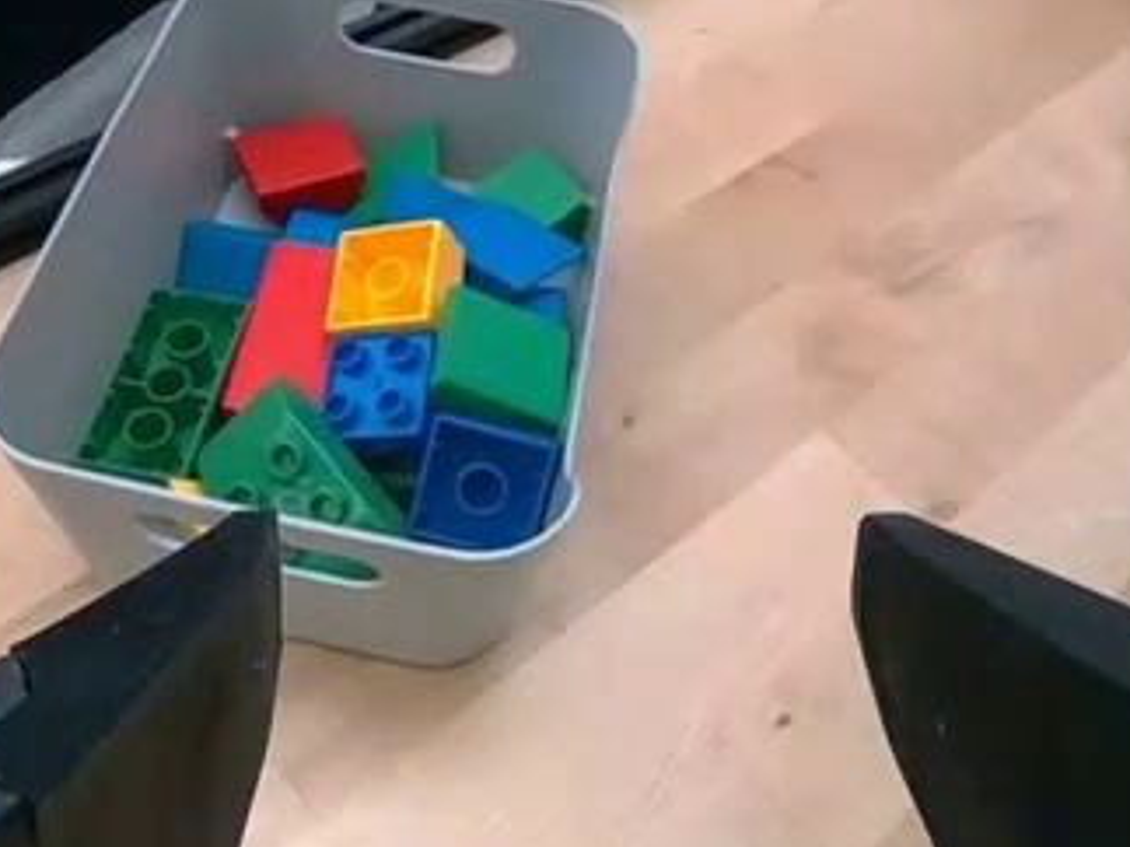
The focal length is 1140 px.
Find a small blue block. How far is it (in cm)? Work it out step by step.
Pixel: (379, 362)
Edge pixels: (370, 456), (381, 338)
Size in pixels = √((381 - 370)² + (456 - 338)²) = 119 px
Physical size ≈ 3.4 cm
Depth = focal length × physical size / size in pixels = 1140 × 3.4 / 119 = 32.6 cm
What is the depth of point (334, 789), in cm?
29.0
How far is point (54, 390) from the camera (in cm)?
29.6
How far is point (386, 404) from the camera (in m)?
0.307
